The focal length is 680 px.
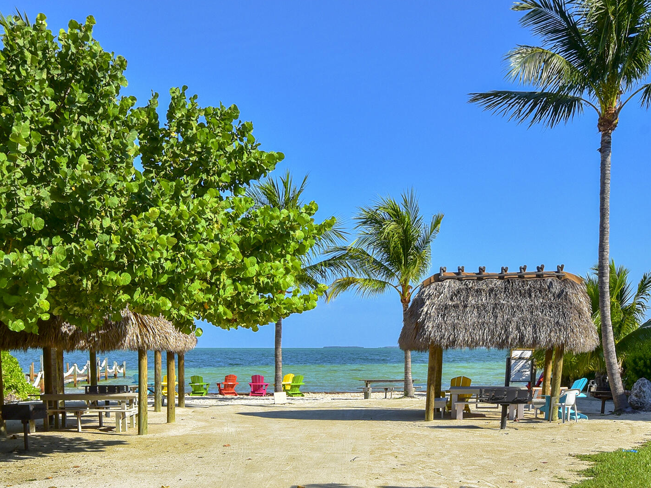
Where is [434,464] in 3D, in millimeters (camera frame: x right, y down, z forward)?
(1408, 2858, 8875)

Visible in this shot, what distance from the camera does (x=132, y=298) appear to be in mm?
6977

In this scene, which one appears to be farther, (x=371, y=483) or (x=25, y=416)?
(x=25, y=416)

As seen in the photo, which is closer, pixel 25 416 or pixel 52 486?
pixel 52 486

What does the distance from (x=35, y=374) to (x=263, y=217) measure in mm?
26551

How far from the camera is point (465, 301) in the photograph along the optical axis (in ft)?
48.9

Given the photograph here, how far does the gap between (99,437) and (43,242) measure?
6.88 metres

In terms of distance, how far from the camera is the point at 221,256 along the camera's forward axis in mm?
7389

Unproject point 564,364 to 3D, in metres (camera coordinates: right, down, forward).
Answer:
(7.29, 3.67, 20.93)

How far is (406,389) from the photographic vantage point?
23.4 metres

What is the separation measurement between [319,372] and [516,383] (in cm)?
3269

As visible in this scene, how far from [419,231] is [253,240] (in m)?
15.8

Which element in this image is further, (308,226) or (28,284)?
(308,226)

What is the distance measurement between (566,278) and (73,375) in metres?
27.9

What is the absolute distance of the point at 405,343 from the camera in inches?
618

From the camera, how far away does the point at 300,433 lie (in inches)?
491

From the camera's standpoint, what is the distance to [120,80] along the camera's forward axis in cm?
796

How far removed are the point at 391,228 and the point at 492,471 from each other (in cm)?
1495

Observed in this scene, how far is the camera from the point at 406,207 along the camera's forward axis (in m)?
23.3

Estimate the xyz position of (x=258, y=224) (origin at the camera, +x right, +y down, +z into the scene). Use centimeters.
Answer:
(-82, -23, 822)

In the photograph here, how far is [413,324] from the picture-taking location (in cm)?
1514

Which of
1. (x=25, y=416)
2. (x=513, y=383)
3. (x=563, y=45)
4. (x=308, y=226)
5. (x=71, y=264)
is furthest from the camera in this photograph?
(x=513, y=383)

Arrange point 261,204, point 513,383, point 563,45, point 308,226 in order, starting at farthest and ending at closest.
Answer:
point 513,383, point 261,204, point 563,45, point 308,226
